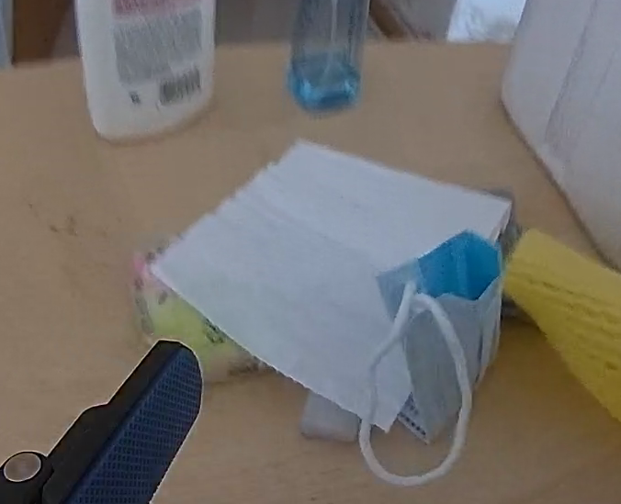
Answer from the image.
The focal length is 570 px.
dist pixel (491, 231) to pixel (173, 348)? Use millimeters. 169
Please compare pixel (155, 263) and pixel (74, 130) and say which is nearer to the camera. pixel (155, 263)
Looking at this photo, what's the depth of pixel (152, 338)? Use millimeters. 227
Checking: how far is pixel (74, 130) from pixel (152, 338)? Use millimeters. 167
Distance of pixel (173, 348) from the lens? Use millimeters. 109
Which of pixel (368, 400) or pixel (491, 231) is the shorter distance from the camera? pixel (368, 400)
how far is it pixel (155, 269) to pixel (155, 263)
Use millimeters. 3
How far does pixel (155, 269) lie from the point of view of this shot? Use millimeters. 234
